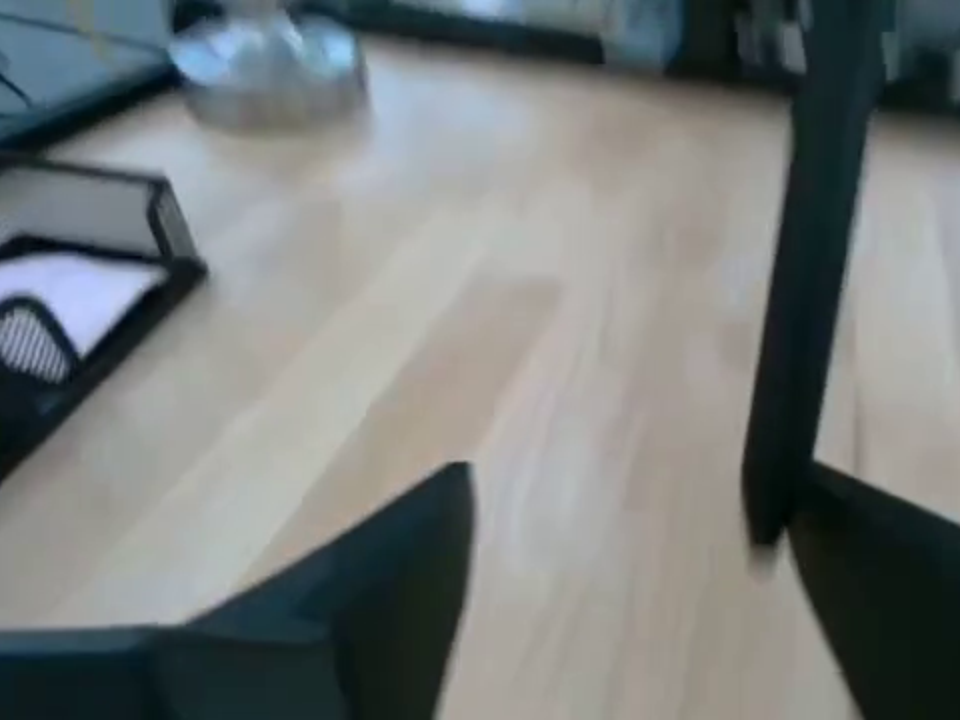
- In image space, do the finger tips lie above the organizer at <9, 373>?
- No.
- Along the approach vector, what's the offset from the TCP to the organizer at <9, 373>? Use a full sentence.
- The fingertips would draw even with the organizer at <9, 373> after a forward move of 11.3cm.
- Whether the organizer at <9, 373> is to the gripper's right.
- No
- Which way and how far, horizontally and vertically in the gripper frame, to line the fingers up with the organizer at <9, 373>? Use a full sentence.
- To line the gripper up with the organizer at <9, 373> in its own frame, it should move 20.5cm left and 2.3cm down.
